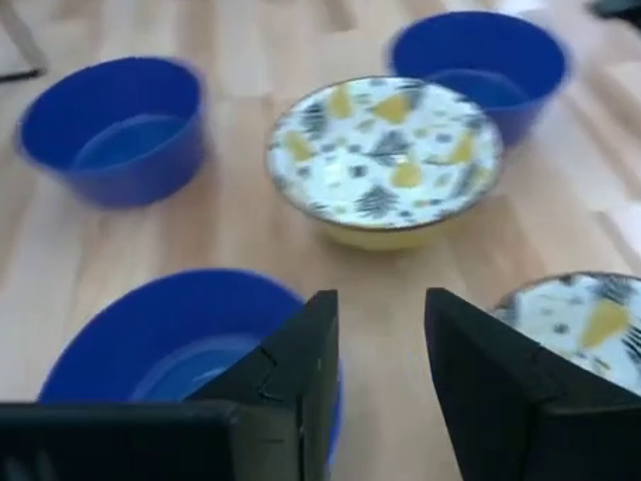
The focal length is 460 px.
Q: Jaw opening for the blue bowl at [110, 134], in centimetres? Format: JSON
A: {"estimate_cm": 11.6}
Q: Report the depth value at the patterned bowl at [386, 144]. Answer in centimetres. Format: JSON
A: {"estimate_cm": 30.0}
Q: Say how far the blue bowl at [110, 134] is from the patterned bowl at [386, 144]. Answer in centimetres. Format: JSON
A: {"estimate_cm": 21.3}
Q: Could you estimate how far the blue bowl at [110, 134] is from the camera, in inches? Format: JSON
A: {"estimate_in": 13.8}
